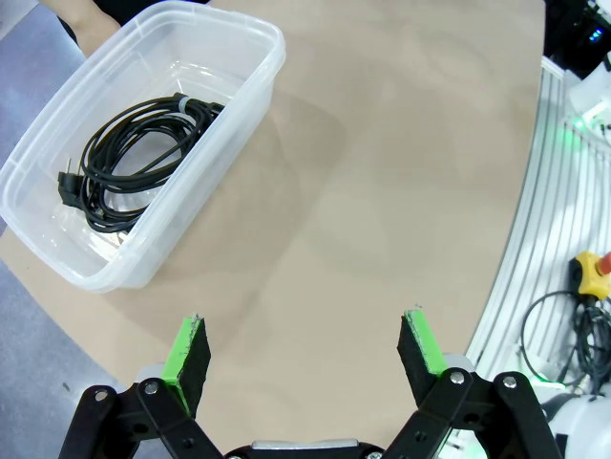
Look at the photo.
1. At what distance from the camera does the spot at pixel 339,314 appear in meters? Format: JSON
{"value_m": 0.358}
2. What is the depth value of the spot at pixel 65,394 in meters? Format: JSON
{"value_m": 1.061}
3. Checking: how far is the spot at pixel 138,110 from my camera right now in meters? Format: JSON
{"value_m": 0.395}
